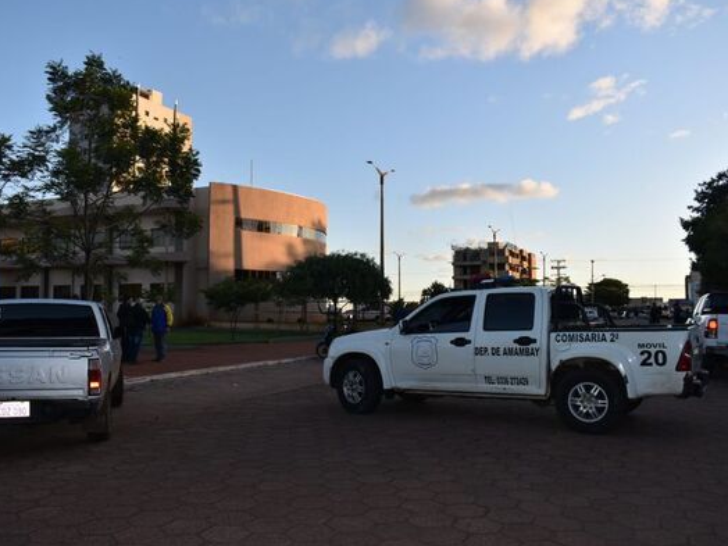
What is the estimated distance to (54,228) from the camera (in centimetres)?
1999

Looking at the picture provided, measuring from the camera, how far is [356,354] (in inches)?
410

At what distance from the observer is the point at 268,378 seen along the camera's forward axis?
630 inches

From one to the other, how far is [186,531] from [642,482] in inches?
158

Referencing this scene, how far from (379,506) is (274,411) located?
5.32 metres

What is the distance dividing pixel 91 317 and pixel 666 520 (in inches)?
287

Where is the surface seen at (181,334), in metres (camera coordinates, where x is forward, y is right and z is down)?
(39.22, -10.37, 3.47)

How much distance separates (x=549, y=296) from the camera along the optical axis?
30.1ft

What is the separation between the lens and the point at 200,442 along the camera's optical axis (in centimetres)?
812

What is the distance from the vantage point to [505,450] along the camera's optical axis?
769cm

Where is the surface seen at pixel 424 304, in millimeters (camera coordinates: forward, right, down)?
(10028, 866, 460)

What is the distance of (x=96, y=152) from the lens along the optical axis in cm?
1904

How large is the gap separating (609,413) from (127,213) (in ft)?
55.6

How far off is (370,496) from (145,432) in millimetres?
4135

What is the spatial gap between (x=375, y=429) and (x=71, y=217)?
53.1ft

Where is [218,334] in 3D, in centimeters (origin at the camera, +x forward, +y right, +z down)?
(4005, -841, 354)

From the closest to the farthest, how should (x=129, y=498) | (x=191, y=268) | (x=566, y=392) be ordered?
1. (x=129, y=498)
2. (x=566, y=392)
3. (x=191, y=268)

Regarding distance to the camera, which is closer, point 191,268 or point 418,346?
point 418,346

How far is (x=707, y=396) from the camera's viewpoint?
12482 mm

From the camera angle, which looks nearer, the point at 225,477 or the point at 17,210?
the point at 225,477

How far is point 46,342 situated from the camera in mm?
7593

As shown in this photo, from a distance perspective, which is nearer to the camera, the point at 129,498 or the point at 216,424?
the point at 129,498

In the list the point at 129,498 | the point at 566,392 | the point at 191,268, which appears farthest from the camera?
the point at 191,268
